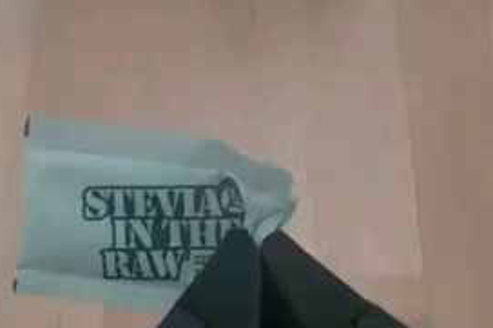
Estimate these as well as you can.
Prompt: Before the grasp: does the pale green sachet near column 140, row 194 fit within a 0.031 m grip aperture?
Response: no

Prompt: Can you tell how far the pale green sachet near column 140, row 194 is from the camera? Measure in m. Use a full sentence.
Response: The distance from the camera to the pale green sachet near column 140, row 194 is 0.105 m.

